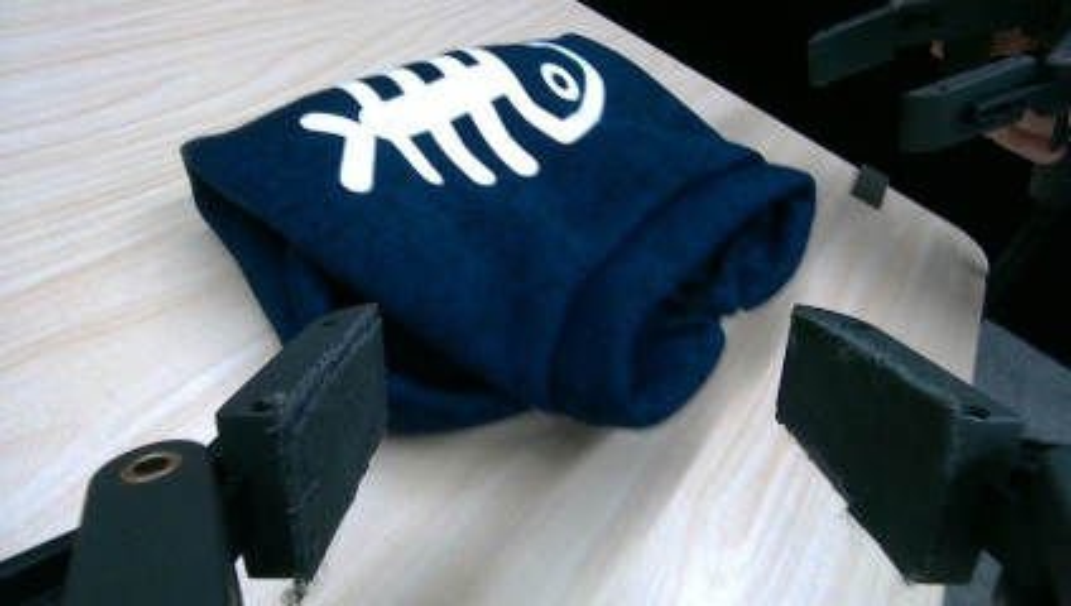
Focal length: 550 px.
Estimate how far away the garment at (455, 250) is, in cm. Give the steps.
True size ~ 22.0 cm
Edges: (247, 278), (813, 203)
Apparent size = sqrt((813 - 247)**2 + (278 - 203)**2) = 571 px
Distance from the camera = focal length * true size / apparent size = 550 * 22.0 / 571 = 21.2 cm
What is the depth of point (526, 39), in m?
0.37
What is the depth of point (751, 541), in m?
0.18
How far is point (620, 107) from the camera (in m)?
0.25
